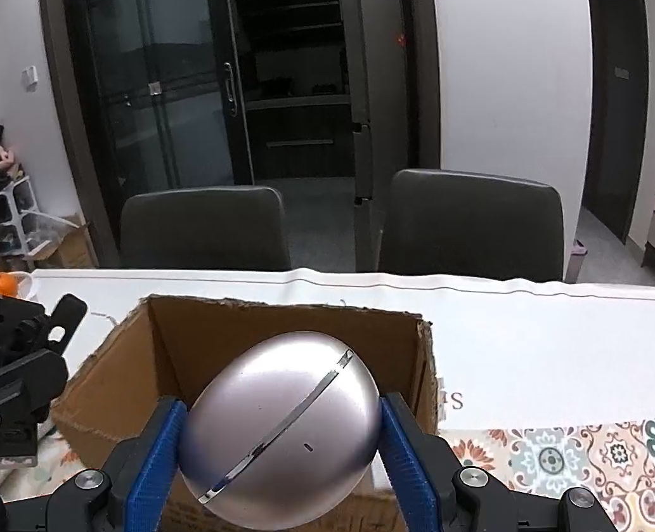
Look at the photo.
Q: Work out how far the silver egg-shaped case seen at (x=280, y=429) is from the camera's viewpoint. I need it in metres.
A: 0.09 metres from the camera.
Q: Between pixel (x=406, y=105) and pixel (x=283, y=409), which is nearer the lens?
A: It's pixel (x=283, y=409).
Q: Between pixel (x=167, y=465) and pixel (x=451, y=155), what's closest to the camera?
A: Pixel (x=167, y=465) is closest.
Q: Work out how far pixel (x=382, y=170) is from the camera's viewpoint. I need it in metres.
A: 1.59 metres or so.
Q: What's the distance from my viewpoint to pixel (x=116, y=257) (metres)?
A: It's about 1.79 metres away.
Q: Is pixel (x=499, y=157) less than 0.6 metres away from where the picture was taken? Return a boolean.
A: False
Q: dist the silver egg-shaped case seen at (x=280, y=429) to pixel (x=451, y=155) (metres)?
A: Looks like 1.35 metres.
